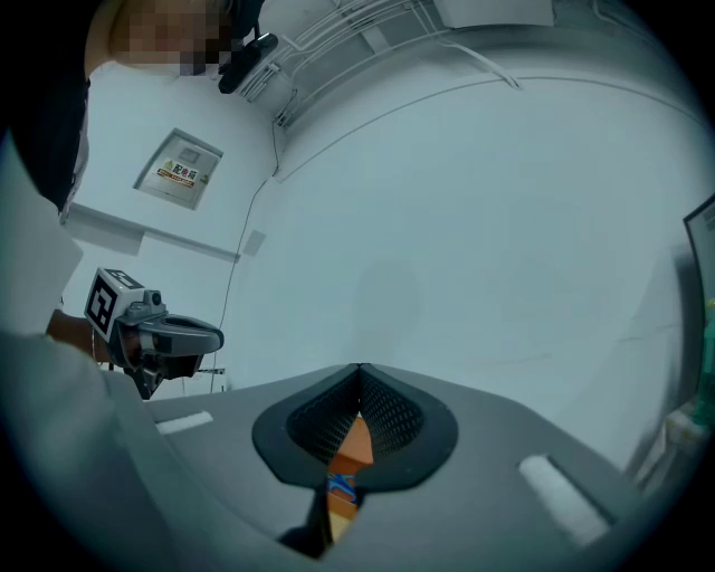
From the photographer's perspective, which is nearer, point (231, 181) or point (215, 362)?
point (215, 362)

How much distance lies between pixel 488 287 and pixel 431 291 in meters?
0.147

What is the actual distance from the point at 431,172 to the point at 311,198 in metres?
0.655

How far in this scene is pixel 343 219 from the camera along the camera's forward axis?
694mm

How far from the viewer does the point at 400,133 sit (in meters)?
0.627

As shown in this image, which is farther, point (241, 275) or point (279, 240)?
point (241, 275)

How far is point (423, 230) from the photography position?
0.485 m

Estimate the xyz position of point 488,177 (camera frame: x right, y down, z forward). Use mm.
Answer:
(401, -323, 393)

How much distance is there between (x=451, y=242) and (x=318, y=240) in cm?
55.5

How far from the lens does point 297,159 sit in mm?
1143

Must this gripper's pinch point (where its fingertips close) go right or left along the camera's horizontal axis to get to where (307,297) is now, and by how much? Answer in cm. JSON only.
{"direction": "left", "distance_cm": 21.4}

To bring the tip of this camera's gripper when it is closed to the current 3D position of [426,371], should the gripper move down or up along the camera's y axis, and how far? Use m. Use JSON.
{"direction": "down", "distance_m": 0.183}

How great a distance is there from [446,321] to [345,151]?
989 millimetres

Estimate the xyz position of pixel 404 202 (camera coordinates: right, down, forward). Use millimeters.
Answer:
(160, -274, 542)

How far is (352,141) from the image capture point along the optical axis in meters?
0.809

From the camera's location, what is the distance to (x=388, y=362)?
18.03 inches

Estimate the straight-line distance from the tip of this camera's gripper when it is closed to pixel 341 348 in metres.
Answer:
0.490

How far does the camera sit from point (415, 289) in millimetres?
464

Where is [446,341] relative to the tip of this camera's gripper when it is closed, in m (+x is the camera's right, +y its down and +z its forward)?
(0.229, 0.099, 0.280)

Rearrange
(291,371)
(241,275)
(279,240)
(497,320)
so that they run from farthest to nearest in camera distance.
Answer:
(241,275) > (279,240) > (291,371) > (497,320)

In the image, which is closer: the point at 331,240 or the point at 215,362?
the point at 331,240

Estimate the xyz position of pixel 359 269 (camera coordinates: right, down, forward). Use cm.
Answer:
(0.1, -4.2, 58.9)

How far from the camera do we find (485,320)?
0.346 meters

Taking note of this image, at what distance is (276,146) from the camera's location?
4.333 feet

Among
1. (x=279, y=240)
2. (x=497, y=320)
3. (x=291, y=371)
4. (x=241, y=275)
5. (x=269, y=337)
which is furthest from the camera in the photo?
(x=241, y=275)

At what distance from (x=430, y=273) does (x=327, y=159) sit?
942 millimetres

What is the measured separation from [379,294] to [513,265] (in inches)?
15.04
